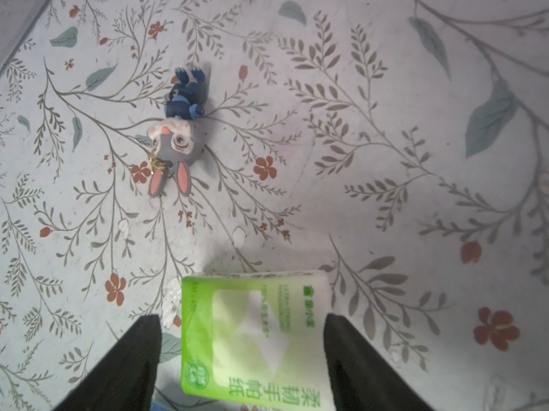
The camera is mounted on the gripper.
[request] Which has less clearance from the photo's top edge, the lone green pack seen at [255, 338] or the bunny keychain seen at [175, 135]?
[reply] the bunny keychain
[request] Suppose the image is a map with north at the top. Is the lone green pack seen at [255, 338] north of the bunny keychain seen at [175, 135]?
[reply] no
